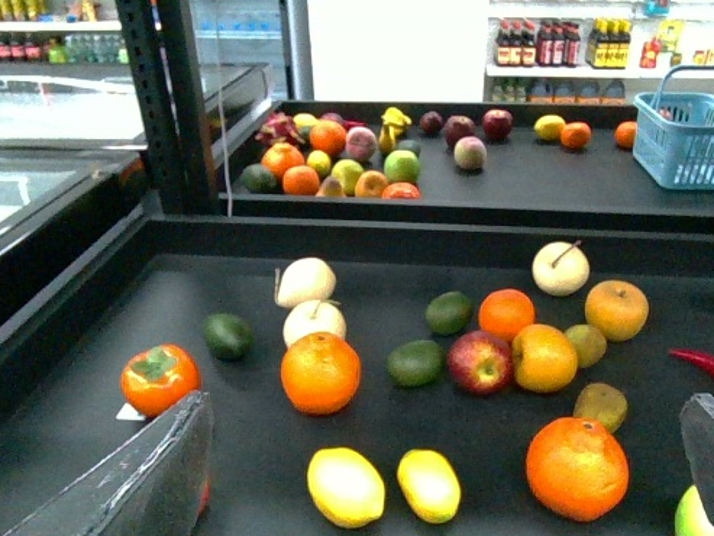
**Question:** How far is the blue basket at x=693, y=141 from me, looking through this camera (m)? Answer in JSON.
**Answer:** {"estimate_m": 1.390}

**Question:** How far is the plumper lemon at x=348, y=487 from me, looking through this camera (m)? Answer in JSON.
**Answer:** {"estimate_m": 0.561}

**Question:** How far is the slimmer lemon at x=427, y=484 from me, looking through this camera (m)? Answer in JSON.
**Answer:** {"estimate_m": 0.568}

